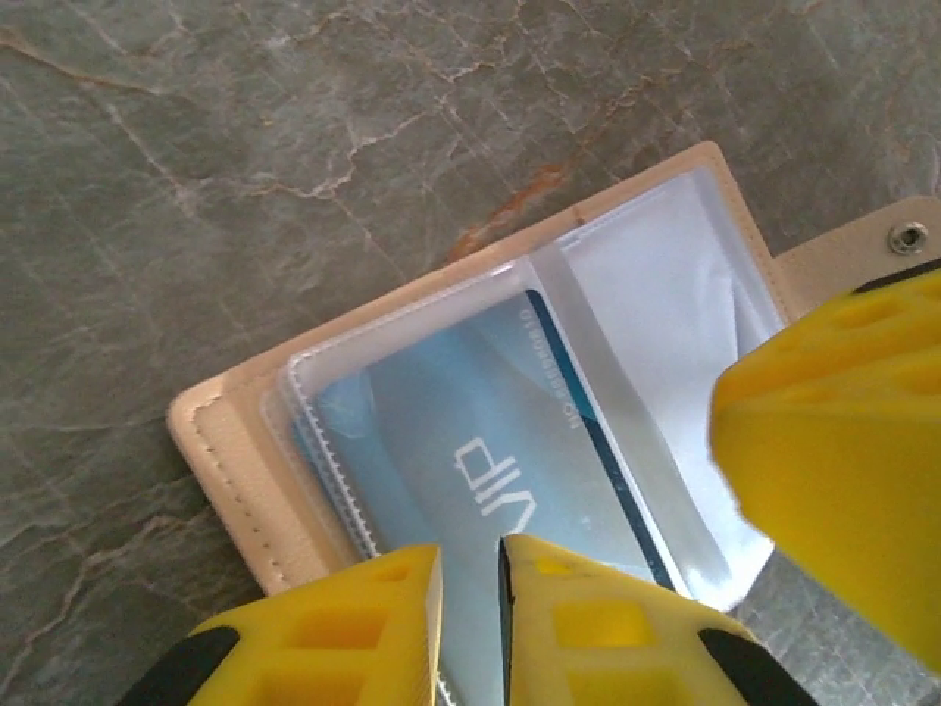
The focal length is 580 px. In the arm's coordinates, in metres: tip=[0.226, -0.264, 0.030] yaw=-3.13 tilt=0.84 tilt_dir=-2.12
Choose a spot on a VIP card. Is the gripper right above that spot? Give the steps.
VIP card: pixel (471, 441)
Where the gripper would land: (436, 561)
Offset right in the picture ≈ 0.007 m
Offset up in the picture ≈ 0.021 m
Picture right, in the arm's axes = (cos(yaw), sin(yaw)) = (cos(-3.13), sin(-3.13)) = (-1.000, -0.012)
Picture up, in the arm's axes = (-sin(yaw), cos(yaw)) = (0.012, -1.000)
Move = offset right × picture right + offset up × picture up = 0.007 × (-1.000, -0.012) + 0.021 × (0.012, -1.000) = (-0.007, -0.021) m
Target = tip + move = (0.226, -0.264) + (-0.007, -0.021) = (0.219, -0.285) m
Length of the move = √((-0.007)² + (-0.021)²) = 0.022 m
Lined up (within 0.02 m)? 0.022 ≥ 0.02, so no
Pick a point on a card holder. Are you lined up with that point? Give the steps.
Card holder: pixel (237, 471)
Where the gripper would land: (436, 561)
Offset right in the picture ≈ -0.034 m
Offset up in the picture ≈ 0.015 m
Picture right, in the arm's axes = (cos(yaw), sin(yaw)) = (cos(-3.13), sin(-3.13)) = (-1.000, -0.012)
Picture up, in the arm's axes = (-sin(yaw), cos(yaw)) = (0.012, -1.000)
Move = offset right × picture right + offset up × picture up = -0.034 × (-1.000, -0.012) + 0.015 × (0.012, -1.000) = (0.034, -0.015) m
Target = tip + move = (0.226, -0.264) + (0.034, -0.015) = (0.260, -0.279) m
Length of the move = √(0.034² + (-0.015)²) = 0.037 m
Lined up (within 0.02 m)? 0.037 ≥ 0.02, so no
